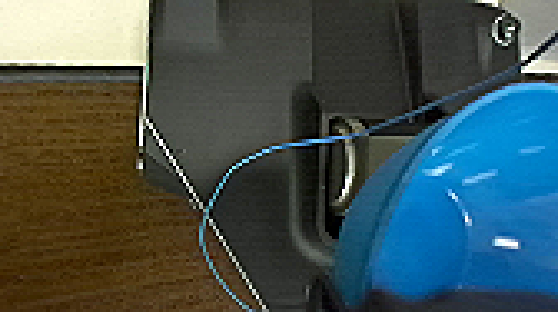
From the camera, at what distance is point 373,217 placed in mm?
123

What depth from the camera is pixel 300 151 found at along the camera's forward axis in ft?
1.311

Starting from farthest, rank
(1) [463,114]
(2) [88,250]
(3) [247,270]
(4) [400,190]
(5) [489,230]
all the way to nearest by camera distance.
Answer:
(2) [88,250] → (3) [247,270] → (5) [489,230] → (1) [463,114] → (4) [400,190]

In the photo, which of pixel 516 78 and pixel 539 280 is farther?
pixel 516 78

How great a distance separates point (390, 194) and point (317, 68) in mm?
385

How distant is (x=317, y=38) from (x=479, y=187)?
1.217 feet

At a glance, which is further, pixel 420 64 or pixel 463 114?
pixel 420 64

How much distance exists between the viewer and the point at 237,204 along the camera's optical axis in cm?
37.6

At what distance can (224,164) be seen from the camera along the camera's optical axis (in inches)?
14.96

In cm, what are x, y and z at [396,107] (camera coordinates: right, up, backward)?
(19.5, 8.0, -49.9)

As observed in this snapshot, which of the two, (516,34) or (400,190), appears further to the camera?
(516,34)

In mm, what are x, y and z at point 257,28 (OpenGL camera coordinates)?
(-30, 181, -425)

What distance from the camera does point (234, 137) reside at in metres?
0.389

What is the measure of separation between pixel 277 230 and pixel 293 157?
96 mm

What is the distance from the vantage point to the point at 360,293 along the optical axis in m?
0.117

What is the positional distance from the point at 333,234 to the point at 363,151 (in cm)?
11.8

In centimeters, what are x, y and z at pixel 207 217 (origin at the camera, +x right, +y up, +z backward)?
(-8.6, -7.4, -36.5)

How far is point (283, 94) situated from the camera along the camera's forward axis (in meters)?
0.414

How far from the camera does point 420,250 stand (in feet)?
0.601

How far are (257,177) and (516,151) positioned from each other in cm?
26.5

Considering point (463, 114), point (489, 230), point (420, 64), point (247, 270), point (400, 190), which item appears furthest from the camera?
point (420, 64)

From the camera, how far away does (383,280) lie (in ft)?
0.662

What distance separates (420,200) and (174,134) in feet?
0.967
